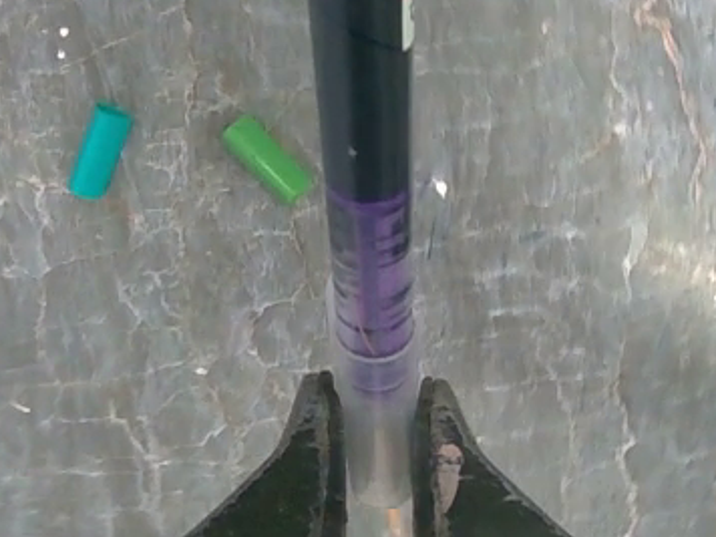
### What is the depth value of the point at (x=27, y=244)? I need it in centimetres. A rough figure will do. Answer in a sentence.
The camera is separated from the point at (x=27, y=244) by 31 cm.

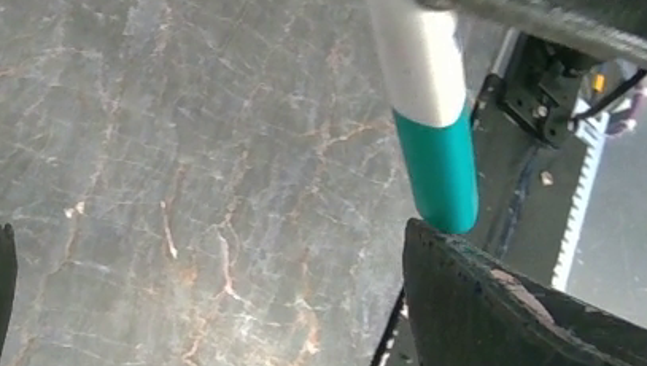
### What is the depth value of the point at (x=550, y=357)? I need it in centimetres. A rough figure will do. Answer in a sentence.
The camera is separated from the point at (x=550, y=357) by 9 cm.

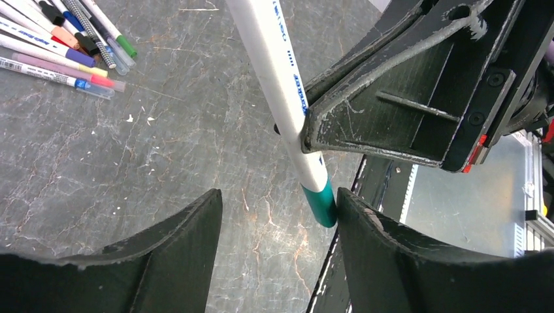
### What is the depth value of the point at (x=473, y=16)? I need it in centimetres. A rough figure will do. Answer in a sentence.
The camera is separated from the point at (x=473, y=16) by 11 cm.

